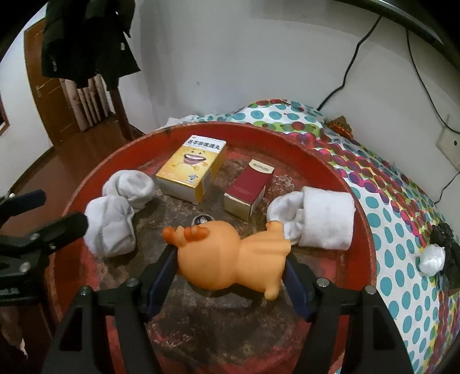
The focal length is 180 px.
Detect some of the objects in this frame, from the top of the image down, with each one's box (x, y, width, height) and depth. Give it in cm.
1. yellow medicine box: [156, 135, 71, 69]; 18.0 cm
2. dark red box: [224, 159, 50, 62]; 16.2 cm
3. white sock: [83, 195, 53, 62]; 12.4 cm
4. small round metal object: [317, 277, 13, 10]; 7.1 cm
5. small round metal object: [126, 277, 13, 10]; 6.9 cm

